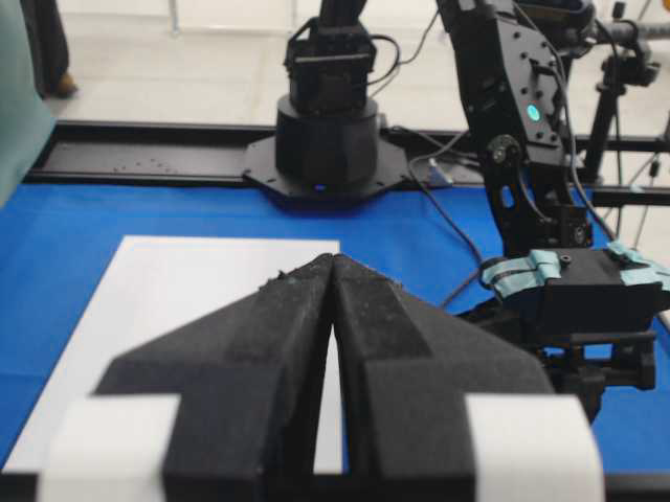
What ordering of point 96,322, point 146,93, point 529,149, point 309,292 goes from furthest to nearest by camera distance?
point 146,93 > point 96,322 > point 529,149 > point 309,292

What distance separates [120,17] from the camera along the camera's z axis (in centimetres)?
397.3

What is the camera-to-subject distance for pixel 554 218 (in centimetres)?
40.7

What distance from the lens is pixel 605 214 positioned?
2.619ft

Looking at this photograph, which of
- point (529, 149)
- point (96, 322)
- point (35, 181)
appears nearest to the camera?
point (529, 149)

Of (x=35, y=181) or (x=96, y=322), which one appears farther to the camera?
(x=35, y=181)

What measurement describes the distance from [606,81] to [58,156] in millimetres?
662

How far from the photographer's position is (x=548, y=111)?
0.429m

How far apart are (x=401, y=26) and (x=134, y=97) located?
1559mm

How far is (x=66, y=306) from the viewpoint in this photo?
55.8cm

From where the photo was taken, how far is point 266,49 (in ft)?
12.138

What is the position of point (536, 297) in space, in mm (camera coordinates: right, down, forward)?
(107, 26, 333)

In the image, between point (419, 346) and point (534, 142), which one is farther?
point (534, 142)

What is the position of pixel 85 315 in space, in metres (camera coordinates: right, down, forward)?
(-0.195, 0.057, 0.546)

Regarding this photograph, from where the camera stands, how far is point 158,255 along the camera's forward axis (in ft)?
2.061

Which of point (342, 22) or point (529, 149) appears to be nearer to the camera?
point (529, 149)

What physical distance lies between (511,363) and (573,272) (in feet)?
0.964

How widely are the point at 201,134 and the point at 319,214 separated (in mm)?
255

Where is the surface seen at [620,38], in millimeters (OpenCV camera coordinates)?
(324, -227, 723)

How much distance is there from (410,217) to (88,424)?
26.55 inches

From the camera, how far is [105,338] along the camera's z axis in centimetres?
52.1

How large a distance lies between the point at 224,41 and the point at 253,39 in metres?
0.173

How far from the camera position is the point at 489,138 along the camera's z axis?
44.1 cm
